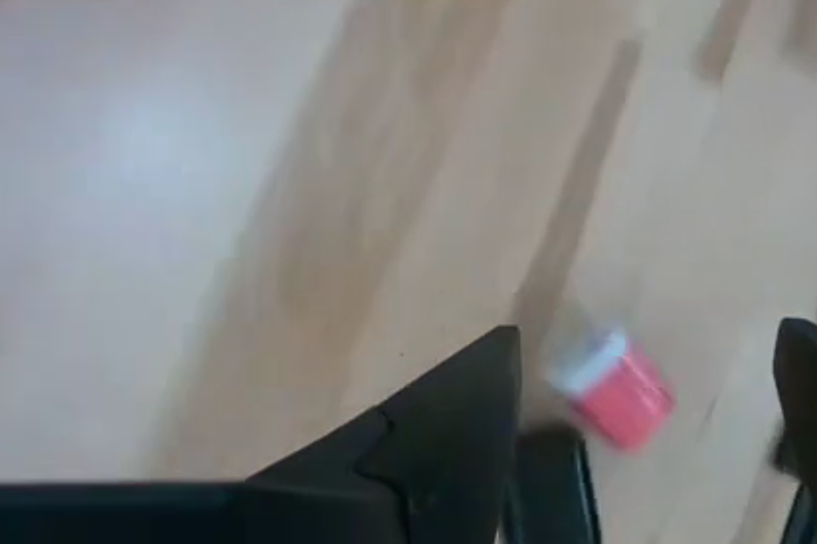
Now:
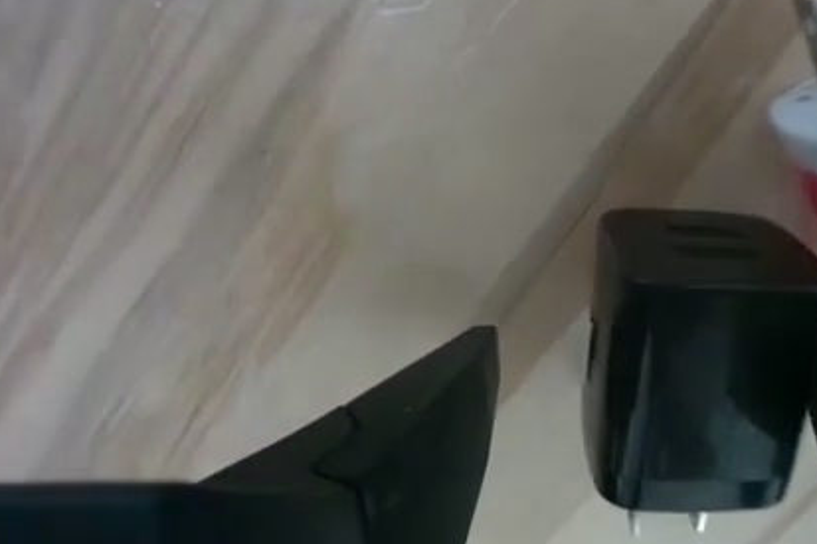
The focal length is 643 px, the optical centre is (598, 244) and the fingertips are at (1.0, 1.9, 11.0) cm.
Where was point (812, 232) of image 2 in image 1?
[577, 420]
